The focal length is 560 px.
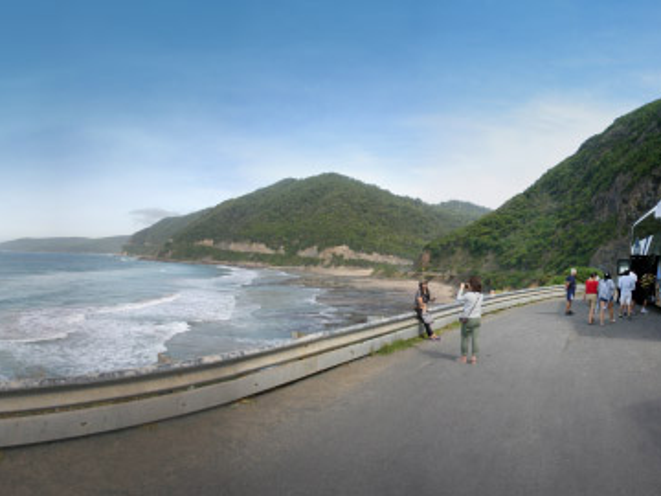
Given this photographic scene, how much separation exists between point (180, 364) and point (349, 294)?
162 ft

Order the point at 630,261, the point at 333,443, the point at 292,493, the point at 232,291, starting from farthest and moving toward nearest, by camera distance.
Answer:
the point at 232,291 > the point at 630,261 > the point at 333,443 > the point at 292,493

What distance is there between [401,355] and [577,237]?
190 feet

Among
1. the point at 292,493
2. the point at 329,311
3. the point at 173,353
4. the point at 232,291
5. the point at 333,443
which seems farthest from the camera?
the point at 232,291

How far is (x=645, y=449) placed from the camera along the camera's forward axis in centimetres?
494

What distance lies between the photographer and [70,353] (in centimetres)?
1932

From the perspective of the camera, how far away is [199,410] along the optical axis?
578 centimetres

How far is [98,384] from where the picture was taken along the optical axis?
4908mm

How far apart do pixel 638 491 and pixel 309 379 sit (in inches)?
177

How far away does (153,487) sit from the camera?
3.91 meters

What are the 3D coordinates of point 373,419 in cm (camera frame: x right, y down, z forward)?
(45, 181, 587)

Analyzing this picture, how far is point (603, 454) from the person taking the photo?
4765 mm

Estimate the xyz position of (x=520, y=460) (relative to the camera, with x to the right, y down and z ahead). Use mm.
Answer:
(1554, 1741, 4618)

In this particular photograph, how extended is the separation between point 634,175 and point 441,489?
60156 mm

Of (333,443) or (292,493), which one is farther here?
(333,443)

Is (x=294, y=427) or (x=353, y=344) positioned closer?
(x=294, y=427)

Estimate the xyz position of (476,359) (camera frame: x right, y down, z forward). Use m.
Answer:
(2.51, 1.92, 9.69)

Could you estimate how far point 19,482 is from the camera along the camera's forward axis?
3887 mm

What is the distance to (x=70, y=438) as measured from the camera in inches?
187

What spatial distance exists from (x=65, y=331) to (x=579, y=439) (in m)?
24.9

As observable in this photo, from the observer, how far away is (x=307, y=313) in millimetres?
34845

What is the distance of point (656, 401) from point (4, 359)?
762 inches
